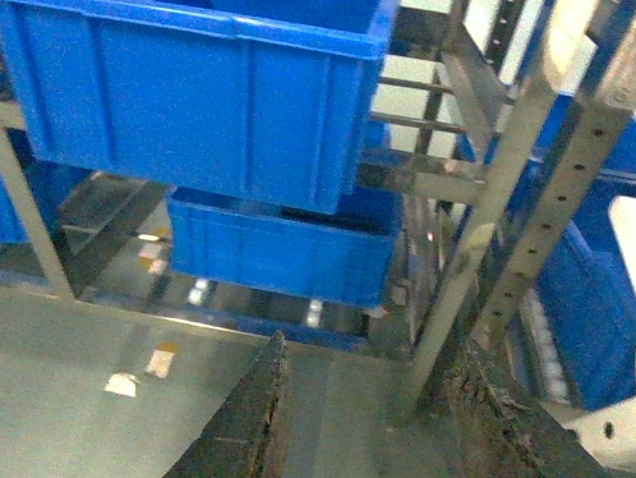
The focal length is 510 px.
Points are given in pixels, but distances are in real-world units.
line length pixel (548, 185) to pixel (362, 345) ... 44.7 centimetres.
line length pixel (230, 410) to pixel (194, 51) ... 38.9 centimetres.
line length pixel (61, 303) to pixel (100, 5) ... 69.8 centimetres.
viewer distance to pixel (543, 106) ... 54.0 centimetres.
sensor-to-pixel (100, 5) distance ... 39.2 centimetres.
farthest of pixel (194, 51) and pixel (230, 410) ... Pixel (194, 51).
